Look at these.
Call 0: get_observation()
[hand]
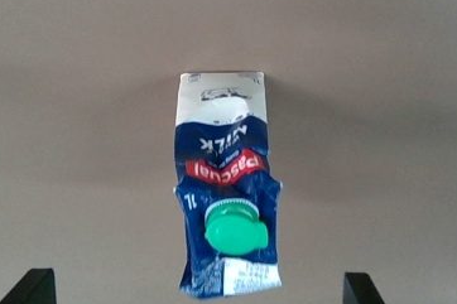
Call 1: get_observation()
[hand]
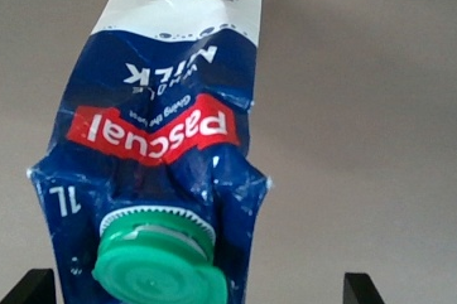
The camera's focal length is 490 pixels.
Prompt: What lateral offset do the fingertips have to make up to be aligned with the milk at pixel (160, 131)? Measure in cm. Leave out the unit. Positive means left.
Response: 1.2

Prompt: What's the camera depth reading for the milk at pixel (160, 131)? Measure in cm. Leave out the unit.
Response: 14.6

